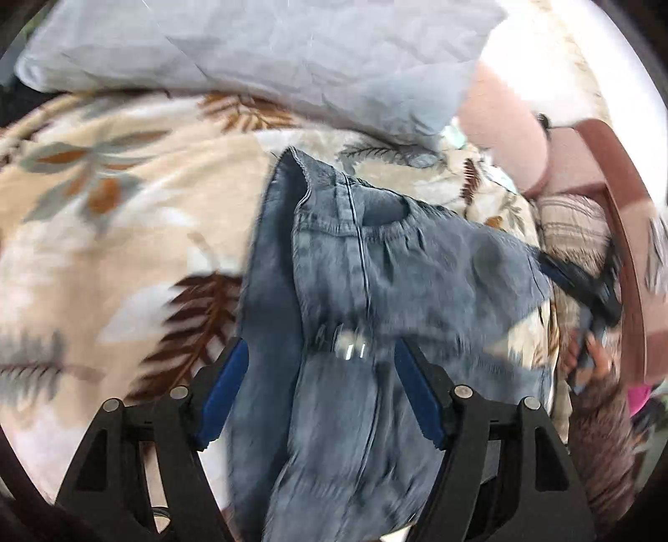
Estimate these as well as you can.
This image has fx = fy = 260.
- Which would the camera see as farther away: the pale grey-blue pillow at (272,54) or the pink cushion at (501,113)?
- The pink cushion.
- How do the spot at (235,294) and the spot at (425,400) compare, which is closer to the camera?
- The spot at (425,400).
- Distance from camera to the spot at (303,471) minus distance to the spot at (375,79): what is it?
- Around -64 mm.
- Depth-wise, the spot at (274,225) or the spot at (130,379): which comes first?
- The spot at (130,379).
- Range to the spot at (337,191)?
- Around 223 mm.
